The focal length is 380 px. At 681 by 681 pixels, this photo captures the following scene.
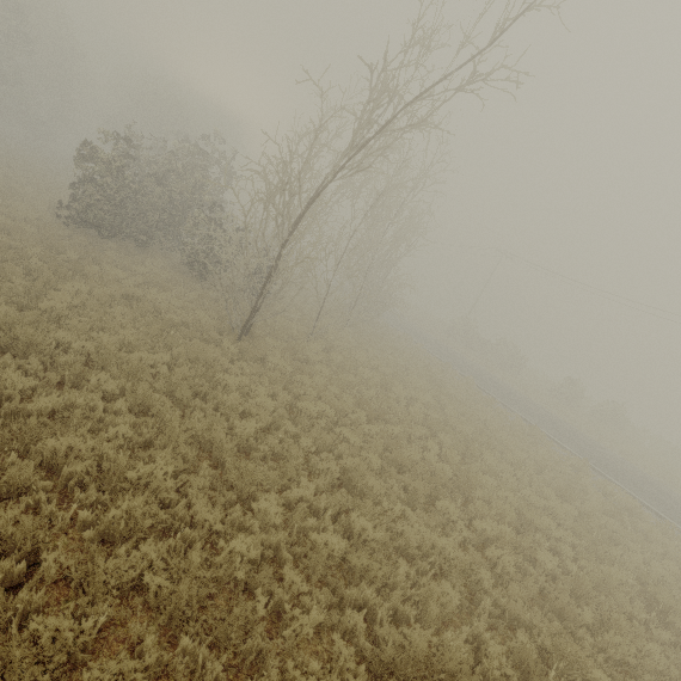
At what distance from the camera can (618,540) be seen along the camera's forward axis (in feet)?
38.8

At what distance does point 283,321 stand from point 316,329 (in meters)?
2.16

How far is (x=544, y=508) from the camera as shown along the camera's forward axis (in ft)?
39.3

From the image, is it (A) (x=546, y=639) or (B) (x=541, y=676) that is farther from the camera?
(A) (x=546, y=639)

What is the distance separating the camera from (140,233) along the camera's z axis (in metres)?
19.7

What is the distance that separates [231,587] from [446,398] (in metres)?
14.1

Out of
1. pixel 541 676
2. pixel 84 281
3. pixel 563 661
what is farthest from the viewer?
pixel 84 281

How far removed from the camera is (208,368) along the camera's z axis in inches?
403

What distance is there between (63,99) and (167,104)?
11988mm

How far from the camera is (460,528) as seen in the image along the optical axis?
8.81 metres

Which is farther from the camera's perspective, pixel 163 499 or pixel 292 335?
pixel 292 335

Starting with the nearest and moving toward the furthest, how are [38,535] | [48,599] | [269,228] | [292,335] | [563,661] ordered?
[48,599]
[38,535]
[563,661]
[292,335]
[269,228]

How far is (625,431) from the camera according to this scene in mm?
34757

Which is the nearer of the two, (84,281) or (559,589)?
(559,589)

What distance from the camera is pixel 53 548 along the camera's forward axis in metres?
4.78

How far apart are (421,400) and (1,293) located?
13974 millimetres

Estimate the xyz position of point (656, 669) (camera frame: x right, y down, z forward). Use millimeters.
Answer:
(5990, 6235, 7185)

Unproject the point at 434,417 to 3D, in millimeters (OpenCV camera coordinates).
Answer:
(3694, 3029, 14985)

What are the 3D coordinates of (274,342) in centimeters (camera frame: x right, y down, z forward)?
(-253, 7, 1468)

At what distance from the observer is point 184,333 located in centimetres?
1225

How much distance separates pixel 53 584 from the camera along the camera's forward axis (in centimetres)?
441
